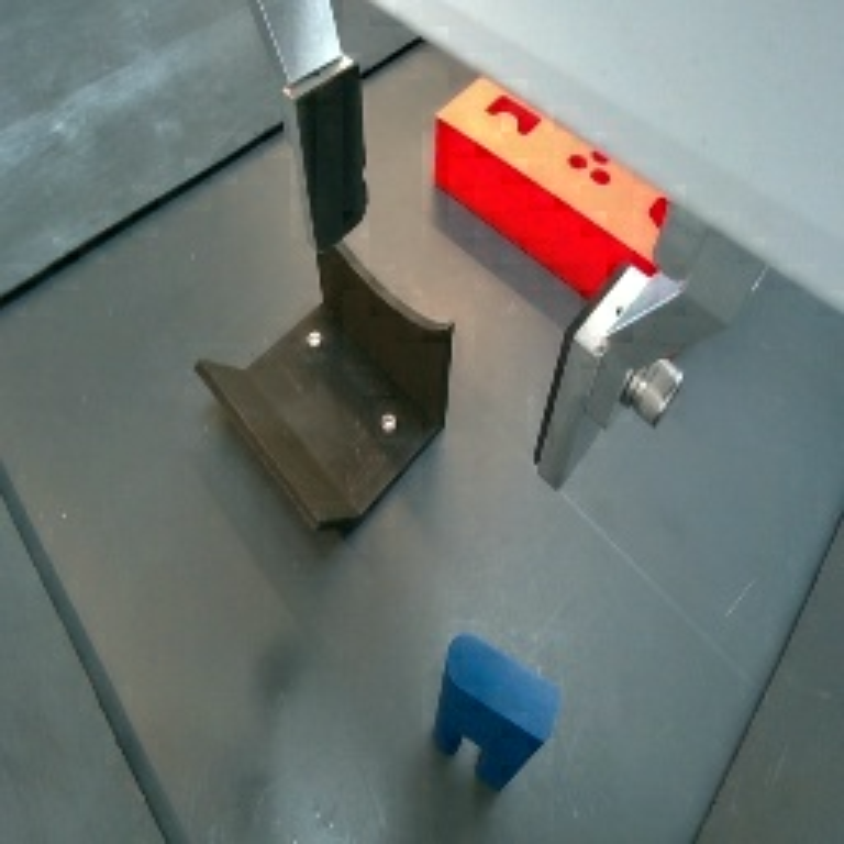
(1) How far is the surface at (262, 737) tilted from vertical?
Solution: Approx. 90 degrees
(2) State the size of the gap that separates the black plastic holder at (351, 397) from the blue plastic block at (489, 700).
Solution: Approx. 3.7 inches
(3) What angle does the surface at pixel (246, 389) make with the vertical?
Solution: Approx. 41 degrees
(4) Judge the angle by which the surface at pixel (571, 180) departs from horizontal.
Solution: Approx. 0 degrees
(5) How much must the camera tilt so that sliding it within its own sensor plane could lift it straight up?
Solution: Approx. 55 degrees
